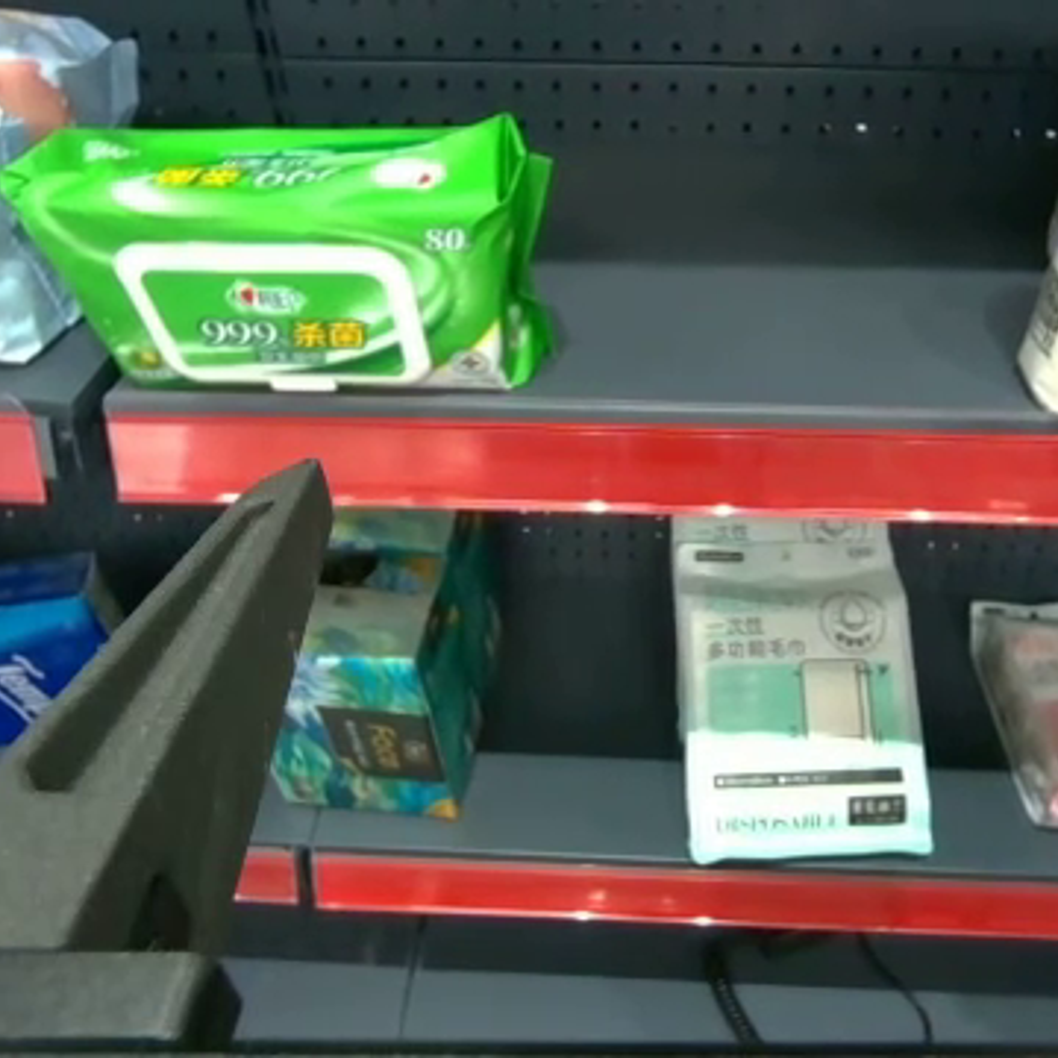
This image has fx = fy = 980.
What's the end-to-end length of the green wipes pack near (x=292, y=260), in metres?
It measures roughly 0.182 m.
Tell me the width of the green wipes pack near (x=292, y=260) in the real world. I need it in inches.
4.0 in wide.
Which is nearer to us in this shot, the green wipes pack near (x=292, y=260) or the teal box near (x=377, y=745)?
The green wipes pack, I think.
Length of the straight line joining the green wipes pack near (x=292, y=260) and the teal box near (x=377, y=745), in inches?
The distance is about 14.2 in.
